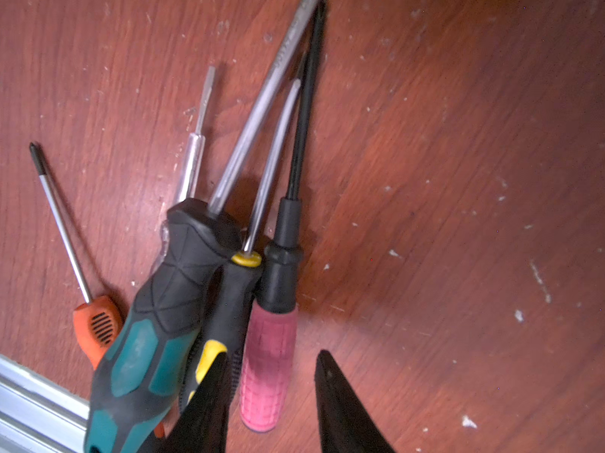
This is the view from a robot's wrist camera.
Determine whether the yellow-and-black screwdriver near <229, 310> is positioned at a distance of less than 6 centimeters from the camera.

no

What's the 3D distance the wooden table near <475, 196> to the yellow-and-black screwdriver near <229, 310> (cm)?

About 10.5 centimeters.

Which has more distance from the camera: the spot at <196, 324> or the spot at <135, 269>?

The spot at <135, 269> is farther.

